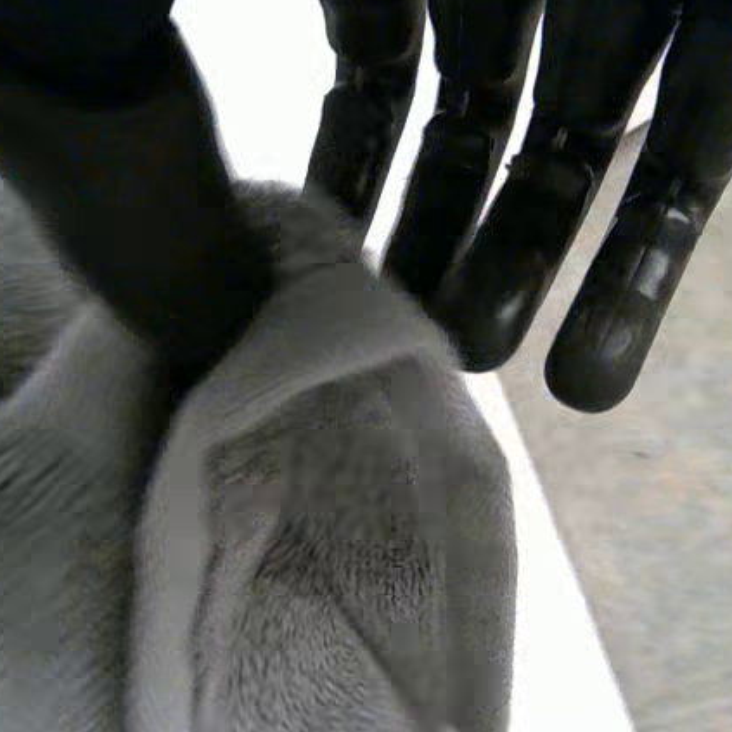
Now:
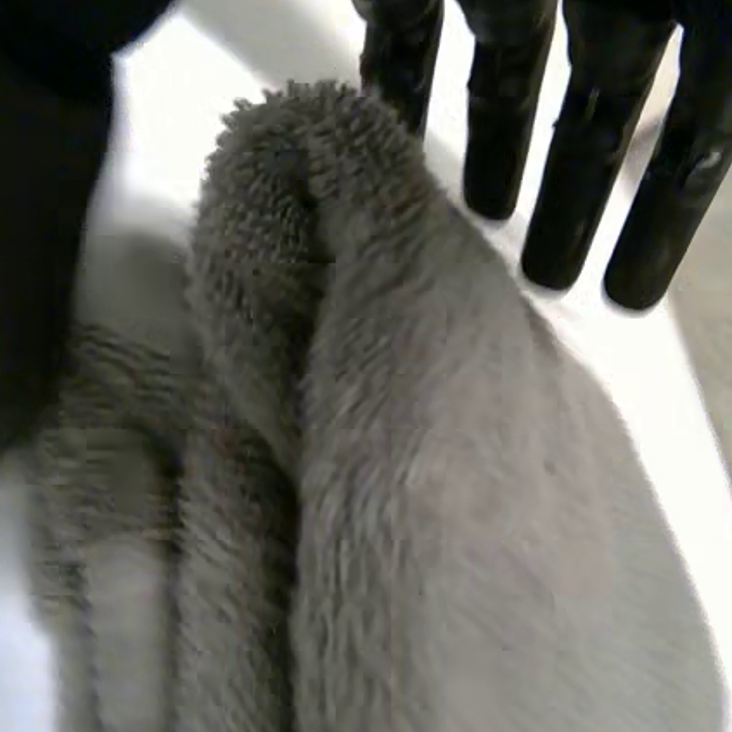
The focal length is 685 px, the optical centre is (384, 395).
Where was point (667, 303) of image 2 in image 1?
[504, 406]
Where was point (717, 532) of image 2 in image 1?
[572, 664]
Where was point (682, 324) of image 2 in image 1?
[521, 428]
